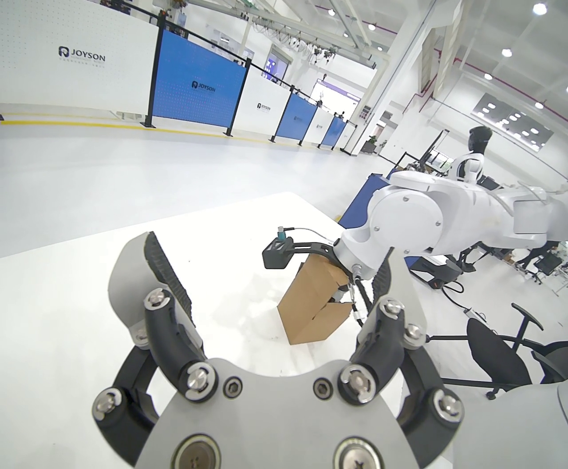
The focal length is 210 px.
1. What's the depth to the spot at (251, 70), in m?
3.219 meters
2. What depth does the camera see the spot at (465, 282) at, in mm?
2864 millimeters
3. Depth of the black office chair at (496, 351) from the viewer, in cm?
110.6 centimeters
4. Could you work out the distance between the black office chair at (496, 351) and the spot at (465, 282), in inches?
88.5 inches
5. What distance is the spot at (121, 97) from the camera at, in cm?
221.1 centimeters
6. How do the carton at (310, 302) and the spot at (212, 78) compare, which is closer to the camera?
The carton at (310, 302)
